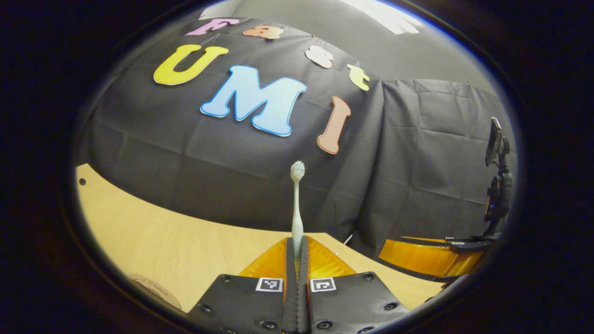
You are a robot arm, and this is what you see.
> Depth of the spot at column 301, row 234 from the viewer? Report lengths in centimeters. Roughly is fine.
Approximately 13 centimeters.
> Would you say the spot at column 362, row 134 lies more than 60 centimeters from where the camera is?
Yes.
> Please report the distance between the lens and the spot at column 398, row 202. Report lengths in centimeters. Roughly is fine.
Approximately 66 centimeters.
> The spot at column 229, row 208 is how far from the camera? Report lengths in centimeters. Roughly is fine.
Approximately 54 centimeters.
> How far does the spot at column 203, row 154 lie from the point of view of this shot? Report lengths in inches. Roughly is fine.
Approximately 19 inches.
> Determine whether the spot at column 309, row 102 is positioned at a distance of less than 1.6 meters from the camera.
Yes.
